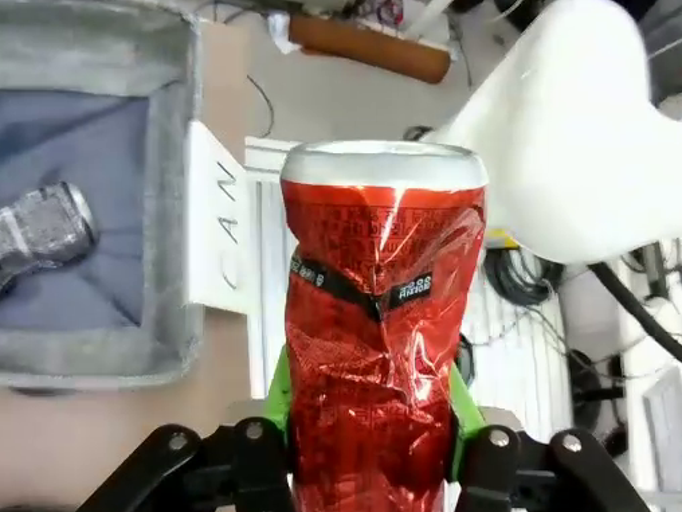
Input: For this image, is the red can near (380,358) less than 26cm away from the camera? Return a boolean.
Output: true
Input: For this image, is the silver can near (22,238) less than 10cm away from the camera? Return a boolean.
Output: false
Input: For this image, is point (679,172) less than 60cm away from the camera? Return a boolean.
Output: true
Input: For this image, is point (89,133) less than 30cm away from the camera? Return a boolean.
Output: false
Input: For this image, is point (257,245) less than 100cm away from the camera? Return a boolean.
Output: true
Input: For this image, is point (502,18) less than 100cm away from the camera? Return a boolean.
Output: false
